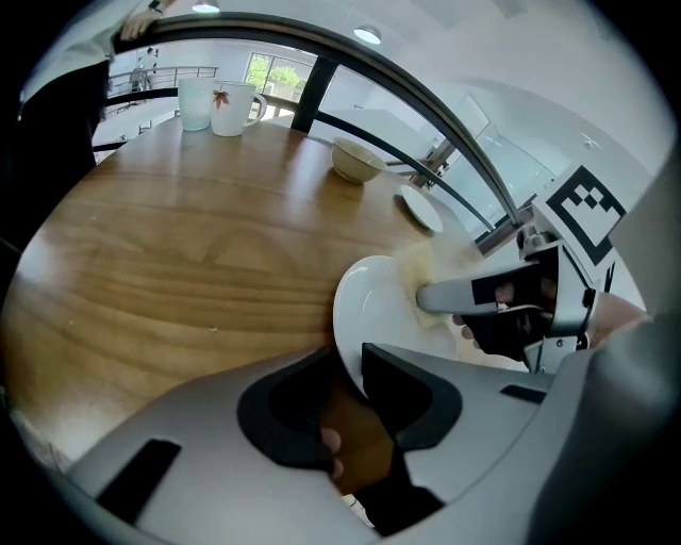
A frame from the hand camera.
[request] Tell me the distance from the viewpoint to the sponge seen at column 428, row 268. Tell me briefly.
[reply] Depth: 16.2 centimetres.
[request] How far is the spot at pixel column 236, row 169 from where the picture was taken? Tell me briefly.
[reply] Around 16.5 centimetres.
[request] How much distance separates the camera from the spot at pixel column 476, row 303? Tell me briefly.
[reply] 10.1 centimetres or so.
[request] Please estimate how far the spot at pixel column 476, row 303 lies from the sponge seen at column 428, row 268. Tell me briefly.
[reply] Close to 6.7 centimetres.
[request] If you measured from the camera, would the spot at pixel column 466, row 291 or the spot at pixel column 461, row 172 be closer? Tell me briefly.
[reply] The spot at pixel column 466, row 291 is nearer.
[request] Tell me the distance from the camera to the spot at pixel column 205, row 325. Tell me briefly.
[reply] About 8.2 centimetres from the camera.
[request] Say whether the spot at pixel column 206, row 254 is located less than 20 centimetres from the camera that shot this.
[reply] yes
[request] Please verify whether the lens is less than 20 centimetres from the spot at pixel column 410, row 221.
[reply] no
